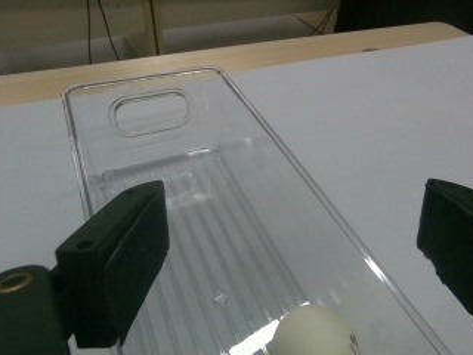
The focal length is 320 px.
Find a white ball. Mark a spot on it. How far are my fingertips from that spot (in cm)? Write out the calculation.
Where the fingertips would meet: pixel (289, 199), depth ≈ 11.4 cm
White ball: pixel (315, 333), depth ≈ 14.0 cm
Forward = object depth - fingertip depth = 14.0 - 11.4 = 2.6 cm
Right of the fingertips ≈ 1.4 cm
Down from the fingertips ≈ 6.1 cm
Distance = √(forward² + right² + down²) = √(2.6² + 1.4² + 6.1²) = 6.8 cm
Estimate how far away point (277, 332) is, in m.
0.150
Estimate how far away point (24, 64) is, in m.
1.287
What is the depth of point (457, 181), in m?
0.280
